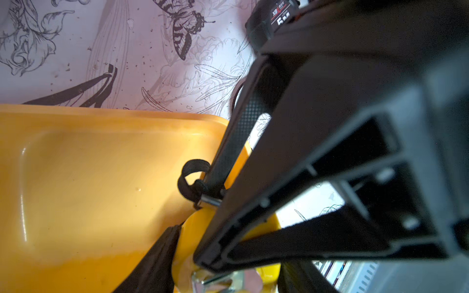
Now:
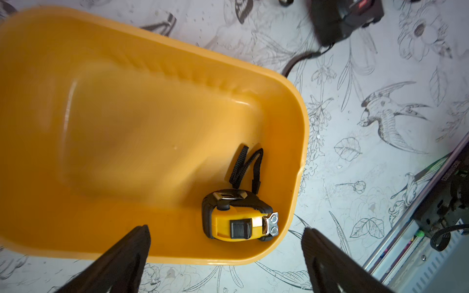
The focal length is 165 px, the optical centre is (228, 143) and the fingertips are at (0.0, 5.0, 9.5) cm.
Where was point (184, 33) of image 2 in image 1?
[127, 80]
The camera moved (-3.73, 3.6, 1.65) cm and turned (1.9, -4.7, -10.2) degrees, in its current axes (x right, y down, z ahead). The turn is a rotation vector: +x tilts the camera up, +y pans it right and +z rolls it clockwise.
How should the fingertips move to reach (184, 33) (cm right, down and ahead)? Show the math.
Same point in image 1: (127, 80)
Lens distortion: small, but non-square pixels can throw off triangulation
Depth by eye ≈ 18.4 cm
Right of the camera ≈ -4.9 cm
Down from the camera ≈ -11.5 cm
From the fingertips = (right, down, depth) - fingertips = (-4.9, -11.5, 18.4) - (0.0, 5.0, 9.5) = (-4.9, -16.5, 8.9) cm
Between the fingers? no
